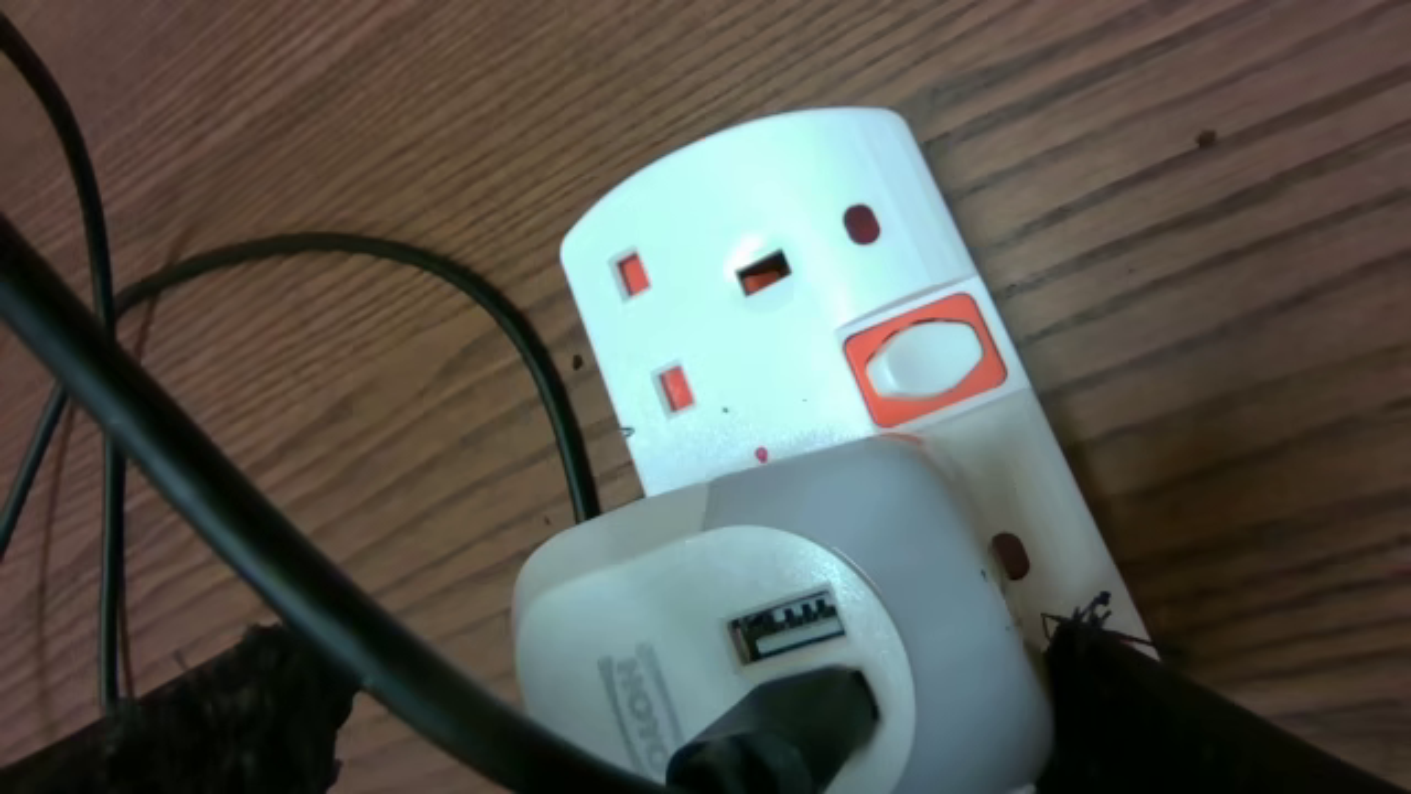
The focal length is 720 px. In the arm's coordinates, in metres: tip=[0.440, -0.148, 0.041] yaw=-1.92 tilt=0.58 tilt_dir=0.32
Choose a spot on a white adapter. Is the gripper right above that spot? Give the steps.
White adapter: pixel (772, 618)
Going straight down, the gripper lands at: (697, 656)
Offset right in the image ≈ 0.013 m
Offset up in the image ≈ 0.009 m
Image right, in the arm's axes = (cos(yaw), sin(yaw)) = (cos(-1.92), sin(-1.92)) = (-0.342, -0.940)
Image up, in the arm's axes = (-sin(yaw), cos(yaw)) = (0.940, -0.342)
Move = offset right × image right + offset up × image up = 0.013 × (-0.342, -0.940) + 0.009 × (0.940, -0.342) = (0.004, -0.015) m
Target = tip + move = (0.440, -0.148) + (0.004, -0.015) = (0.444, -0.163) m
Length of the move = √(0.004² + (-0.015)²) = 0.016 m
Lined up (within 0.02 m)? 0.016 < 0.02, so yes
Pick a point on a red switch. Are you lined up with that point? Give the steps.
Red switch: pixel (920, 367)
Going straight down, the gripper lands at: (697, 656)
Offset right in the image ≈ 0.026 m
Offset up in the image ≈ 0.039 m
Image right, in the arm's axes = (cos(yaw), sin(yaw)) = (cos(-1.92), sin(-1.92)) = (-0.342, -0.940)
Image up, in the arm's axes = (-sin(yaw), cos(yaw)) = (0.940, -0.342)
Move = offset right × image right + offset up × image up = 0.026 × (-0.342, -0.940) + 0.039 × (0.940, -0.342) = (0.028, -0.038) m
Target = tip + move = (0.440, -0.148) + (0.028, -0.038) = (0.468, -0.186) m
Length of the move = √(0.028² + (-0.038)²) = 0.047 m
Lined up (within 0.02 m)? 0.047 ≥ 0.02, so no
